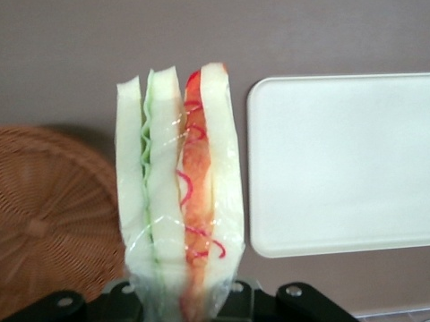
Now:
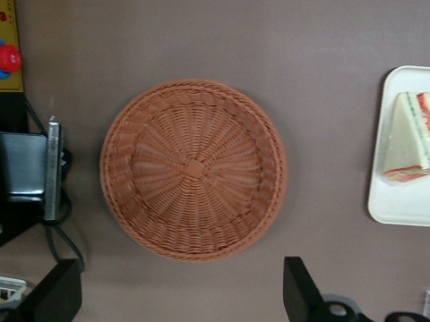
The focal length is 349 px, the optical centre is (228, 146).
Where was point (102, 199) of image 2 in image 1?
out of view
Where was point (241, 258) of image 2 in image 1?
hidden
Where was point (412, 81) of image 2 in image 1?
[281, 94]
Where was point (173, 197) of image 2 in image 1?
[19, 262]
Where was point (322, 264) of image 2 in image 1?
hidden
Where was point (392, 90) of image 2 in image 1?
[259, 106]
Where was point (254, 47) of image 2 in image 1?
[86, 74]
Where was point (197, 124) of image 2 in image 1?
[30, 175]
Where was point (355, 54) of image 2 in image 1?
hidden
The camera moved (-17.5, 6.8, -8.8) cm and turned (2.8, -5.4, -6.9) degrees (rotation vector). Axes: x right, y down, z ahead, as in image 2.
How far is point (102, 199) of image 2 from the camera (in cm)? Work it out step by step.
Same point in image 1: out of view, so can't triangulate
Depth by eye ~ 61.3 cm
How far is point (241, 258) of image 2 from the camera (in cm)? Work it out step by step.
Same point in image 1: hidden, so can't triangulate
Depth by eye ~ 62.2 cm
